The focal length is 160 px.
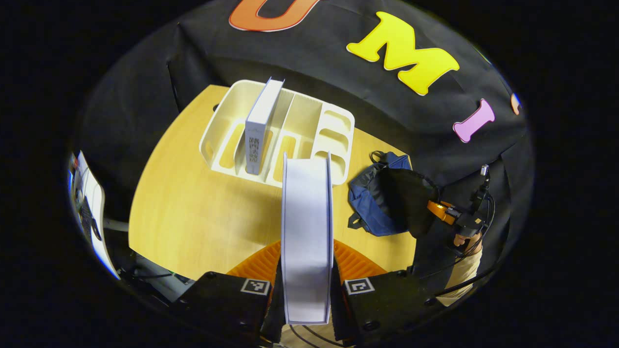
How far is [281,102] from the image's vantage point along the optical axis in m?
0.363

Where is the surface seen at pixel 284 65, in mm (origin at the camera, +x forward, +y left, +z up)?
(366, 77, 388)

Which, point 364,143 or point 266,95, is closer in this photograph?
point 266,95

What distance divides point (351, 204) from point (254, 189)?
30.8cm

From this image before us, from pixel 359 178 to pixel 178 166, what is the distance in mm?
595

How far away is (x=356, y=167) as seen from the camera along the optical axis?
59.0 centimetres

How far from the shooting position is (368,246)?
1.608 ft

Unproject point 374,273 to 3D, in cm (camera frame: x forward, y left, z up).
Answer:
(7.5, -4.3, -7.5)

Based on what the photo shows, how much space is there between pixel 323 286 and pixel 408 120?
67.2 centimetres

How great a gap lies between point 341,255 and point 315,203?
2.13 inches

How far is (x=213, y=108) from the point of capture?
0.431 m

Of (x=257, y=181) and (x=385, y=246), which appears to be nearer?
(x=257, y=181)

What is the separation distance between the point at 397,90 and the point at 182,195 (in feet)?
2.524

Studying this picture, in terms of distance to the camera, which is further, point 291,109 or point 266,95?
point 291,109

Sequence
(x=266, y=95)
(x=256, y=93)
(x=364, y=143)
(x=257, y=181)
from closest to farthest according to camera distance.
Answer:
(x=266, y=95) → (x=256, y=93) → (x=257, y=181) → (x=364, y=143)

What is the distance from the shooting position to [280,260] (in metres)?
0.099

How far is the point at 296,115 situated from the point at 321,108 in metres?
0.078

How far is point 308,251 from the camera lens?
103mm

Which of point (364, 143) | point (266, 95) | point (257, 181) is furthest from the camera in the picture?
point (364, 143)

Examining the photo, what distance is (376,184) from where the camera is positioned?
53.3 centimetres

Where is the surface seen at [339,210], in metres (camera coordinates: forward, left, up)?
(0.495, -0.099, -0.138)

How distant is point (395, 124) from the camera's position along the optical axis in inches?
21.43

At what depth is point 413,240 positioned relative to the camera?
1.905 ft
